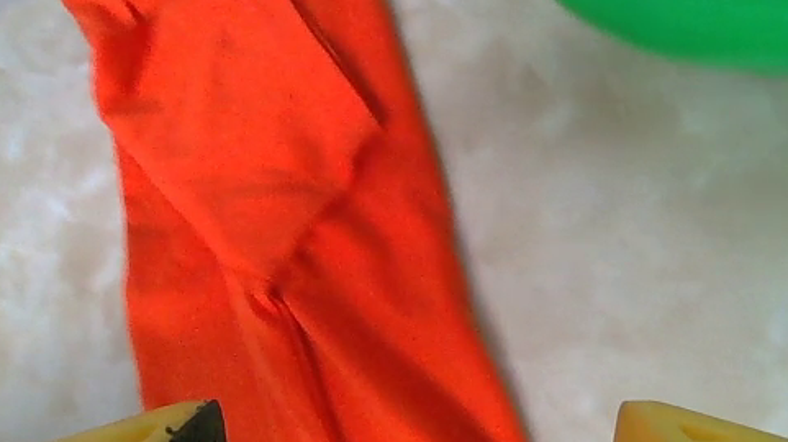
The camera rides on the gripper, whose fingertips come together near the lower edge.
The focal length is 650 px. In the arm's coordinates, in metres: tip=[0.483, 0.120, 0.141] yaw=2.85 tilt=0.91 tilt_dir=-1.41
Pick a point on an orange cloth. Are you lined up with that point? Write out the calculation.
Orange cloth: pixel (295, 285)
Spot straight below the gripper: (617, 425)
Offset right in the picture ≈ -0.114 m
Offset up in the picture ≈ 0.052 m
Picture right, in the arm's axes = (cos(yaw), sin(yaw)) = (cos(2.85), sin(2.85)) = (-0.958, 0.287)
Picture up, in the arm's axes = (-sin(yaw), cos(yaw)) = (-0.287, -0.958)
Move = offset right · picture right + offset up · picture up = -0.114 · (-0.958, 0.287) + 0.052 · (-0.287, -0.958) = (0.094, -0.083) m
New position = tip + move = (0.483, 0.120) + (0.094, -0.083) = (0.577, 0.037) m
Length of the move = √(0.094² + (-0.083)²) = 0.125 m
Lined up (within 0.02 m)? 0.125 ≥ 0.02, so no
